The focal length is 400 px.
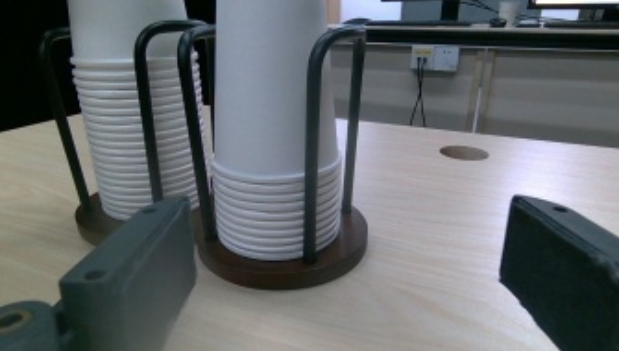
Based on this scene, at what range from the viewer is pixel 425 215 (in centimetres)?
29.1

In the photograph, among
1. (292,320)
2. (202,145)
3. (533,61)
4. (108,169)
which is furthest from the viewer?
(533,61)

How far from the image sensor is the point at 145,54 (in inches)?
8.59

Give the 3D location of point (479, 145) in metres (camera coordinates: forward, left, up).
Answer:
(0.446, -0.189, 0.034)

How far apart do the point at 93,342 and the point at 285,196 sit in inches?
5.65

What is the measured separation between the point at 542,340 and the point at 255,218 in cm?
14.8

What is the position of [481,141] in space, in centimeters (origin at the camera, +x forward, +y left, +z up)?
(46.1, -19.8, 3.9)

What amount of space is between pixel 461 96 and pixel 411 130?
115.0cm

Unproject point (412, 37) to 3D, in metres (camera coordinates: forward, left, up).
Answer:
(1.465, -0.374, 0.497)

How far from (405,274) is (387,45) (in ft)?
4.92

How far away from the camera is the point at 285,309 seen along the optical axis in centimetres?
20.0

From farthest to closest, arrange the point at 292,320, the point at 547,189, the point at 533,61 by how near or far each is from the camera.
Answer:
the point at 533,61 > the point at 547,189 > the point at 292,320

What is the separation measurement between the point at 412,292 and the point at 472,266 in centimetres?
4.7

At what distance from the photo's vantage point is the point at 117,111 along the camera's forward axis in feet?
0.77

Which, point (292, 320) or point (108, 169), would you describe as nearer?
point (292, 320)

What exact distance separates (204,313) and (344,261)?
0.08 m

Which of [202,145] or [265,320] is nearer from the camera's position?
[265,320]

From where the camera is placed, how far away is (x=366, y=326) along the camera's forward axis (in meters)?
0.19

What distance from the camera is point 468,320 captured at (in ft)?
0.62

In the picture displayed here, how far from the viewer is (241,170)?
0.21m

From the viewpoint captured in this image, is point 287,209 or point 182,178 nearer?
point 287,209

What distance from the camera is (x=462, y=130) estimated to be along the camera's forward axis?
157.9 cm

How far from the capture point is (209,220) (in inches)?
9.22
